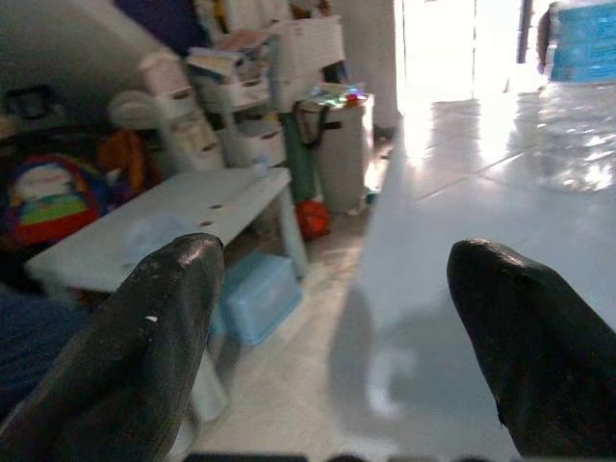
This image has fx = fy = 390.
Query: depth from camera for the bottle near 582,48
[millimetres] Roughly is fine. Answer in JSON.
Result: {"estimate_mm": 275}
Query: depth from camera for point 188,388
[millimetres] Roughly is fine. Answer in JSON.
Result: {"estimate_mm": 78}
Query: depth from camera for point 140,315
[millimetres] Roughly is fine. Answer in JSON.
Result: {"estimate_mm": 63}
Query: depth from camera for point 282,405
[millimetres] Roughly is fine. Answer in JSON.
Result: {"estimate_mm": 969}
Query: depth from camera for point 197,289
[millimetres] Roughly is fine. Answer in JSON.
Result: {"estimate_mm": 81}
